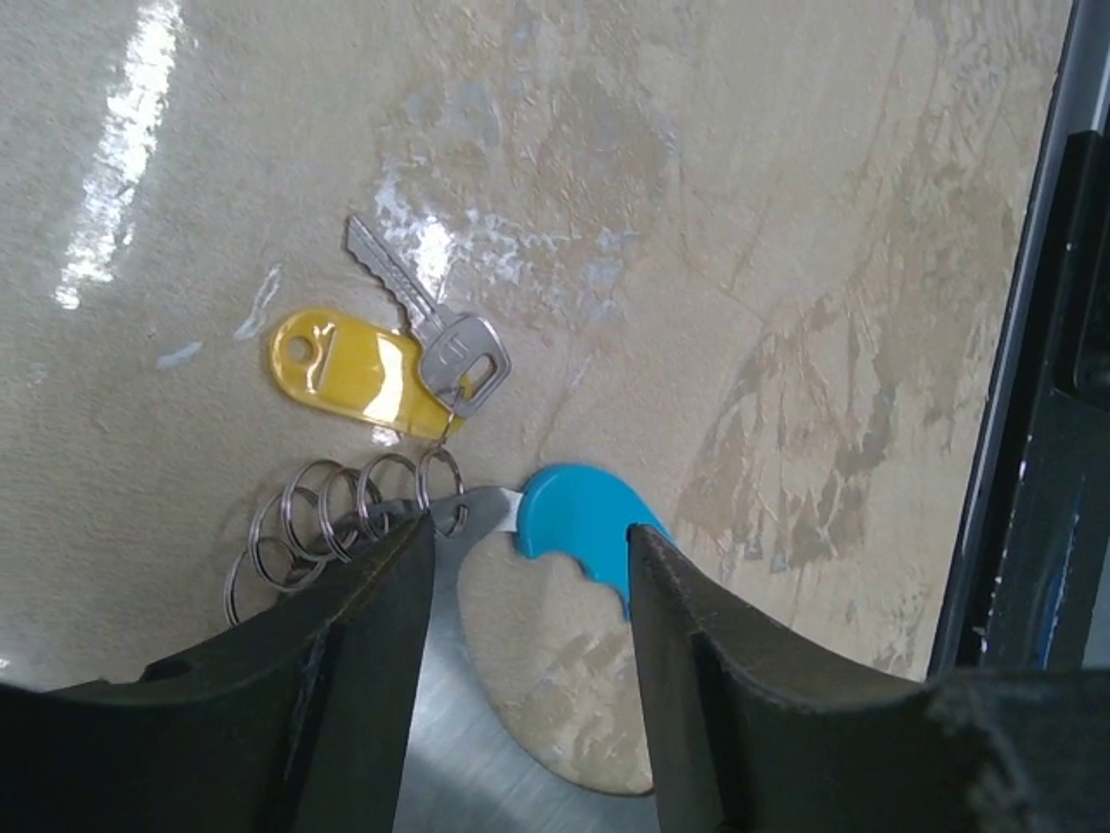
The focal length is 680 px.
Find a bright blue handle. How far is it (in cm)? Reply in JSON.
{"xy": [580, 511], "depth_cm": 19.1}
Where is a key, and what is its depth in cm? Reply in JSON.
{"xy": [457, 342], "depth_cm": 16.8}
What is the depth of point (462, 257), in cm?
16.9
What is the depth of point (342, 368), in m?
0.15
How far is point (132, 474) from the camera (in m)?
0.14
